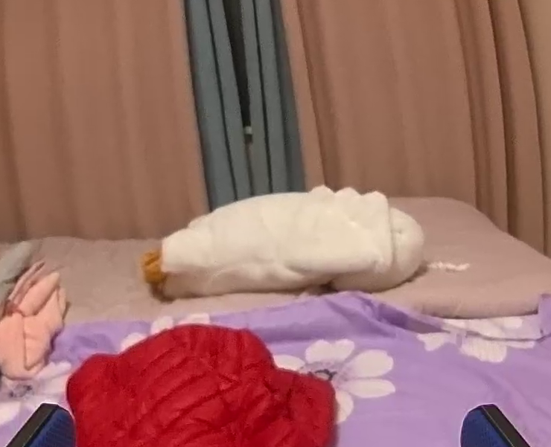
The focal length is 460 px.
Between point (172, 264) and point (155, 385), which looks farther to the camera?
point (172, 264)

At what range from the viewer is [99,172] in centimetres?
160.1

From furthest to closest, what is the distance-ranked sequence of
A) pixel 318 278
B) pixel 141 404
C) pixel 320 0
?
pixel 320 0, pixel 318 278, pixel 141 404

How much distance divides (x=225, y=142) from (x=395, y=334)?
38.92 inches

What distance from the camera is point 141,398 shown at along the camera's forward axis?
482 mm

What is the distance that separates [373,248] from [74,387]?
0.567m

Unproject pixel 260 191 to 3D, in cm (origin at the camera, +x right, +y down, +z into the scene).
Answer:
(-4.9, -10.9, 157.1)

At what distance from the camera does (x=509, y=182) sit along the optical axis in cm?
156.2

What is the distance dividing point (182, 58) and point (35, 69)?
59.4 cm

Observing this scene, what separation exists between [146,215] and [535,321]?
1310 millimetres

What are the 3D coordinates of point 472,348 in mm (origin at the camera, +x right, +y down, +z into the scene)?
(315, 192, 669)

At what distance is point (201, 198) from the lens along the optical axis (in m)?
1.584

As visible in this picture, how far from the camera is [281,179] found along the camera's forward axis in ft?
5.116

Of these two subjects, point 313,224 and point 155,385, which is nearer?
point 155,385

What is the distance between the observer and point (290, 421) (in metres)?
0.456

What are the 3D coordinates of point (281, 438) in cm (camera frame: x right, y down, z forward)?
(0.7, 21.7, 43.3)

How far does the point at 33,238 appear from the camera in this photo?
1646mm

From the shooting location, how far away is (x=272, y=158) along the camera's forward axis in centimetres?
154.5

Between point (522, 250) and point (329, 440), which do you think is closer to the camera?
point (329, 440)

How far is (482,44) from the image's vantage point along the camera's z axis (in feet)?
4.768

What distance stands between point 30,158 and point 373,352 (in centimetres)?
148.0

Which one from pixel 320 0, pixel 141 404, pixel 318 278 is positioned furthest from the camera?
pixel 320 0

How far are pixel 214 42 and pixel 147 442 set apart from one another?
4.483ft
